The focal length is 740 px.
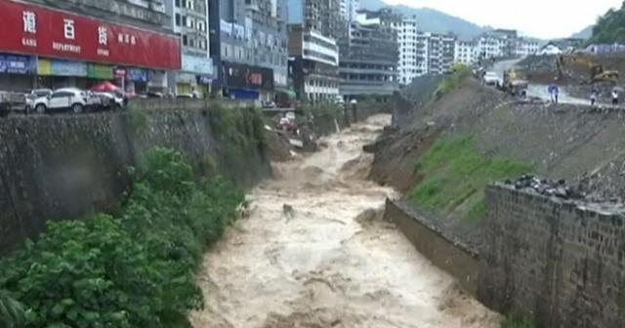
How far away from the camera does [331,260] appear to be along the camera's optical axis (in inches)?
803

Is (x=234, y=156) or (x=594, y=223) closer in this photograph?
(x=594, y=223)

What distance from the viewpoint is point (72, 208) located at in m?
18.0

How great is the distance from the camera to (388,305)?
17125mm

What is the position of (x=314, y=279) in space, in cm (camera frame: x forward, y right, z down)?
(1866, 6, 293)

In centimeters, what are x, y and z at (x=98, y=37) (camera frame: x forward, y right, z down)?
(4369, -1272, -751)

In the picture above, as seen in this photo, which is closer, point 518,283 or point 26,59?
point 518,283

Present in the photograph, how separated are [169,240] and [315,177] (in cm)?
2400

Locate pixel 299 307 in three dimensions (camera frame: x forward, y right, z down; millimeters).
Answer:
(16750, -300, 3278)

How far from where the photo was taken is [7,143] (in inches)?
622

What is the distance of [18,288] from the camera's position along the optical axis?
11953mm

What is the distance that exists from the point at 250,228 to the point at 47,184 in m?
9.31

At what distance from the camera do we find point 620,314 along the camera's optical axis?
1125cm

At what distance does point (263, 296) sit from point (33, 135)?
655 cm

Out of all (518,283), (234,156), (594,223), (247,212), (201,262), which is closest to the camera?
(594,223)

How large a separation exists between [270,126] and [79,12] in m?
15.6

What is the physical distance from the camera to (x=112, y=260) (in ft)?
43.1

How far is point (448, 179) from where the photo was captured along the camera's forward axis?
26.2m

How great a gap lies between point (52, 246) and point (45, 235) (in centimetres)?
83

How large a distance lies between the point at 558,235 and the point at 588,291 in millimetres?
1375

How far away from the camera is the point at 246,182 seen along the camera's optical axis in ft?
119

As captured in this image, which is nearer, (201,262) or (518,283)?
(518,283)

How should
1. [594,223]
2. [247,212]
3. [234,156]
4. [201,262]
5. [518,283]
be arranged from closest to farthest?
[594,223] < [518,283] < [201,262] < [247,212] < [234,156]
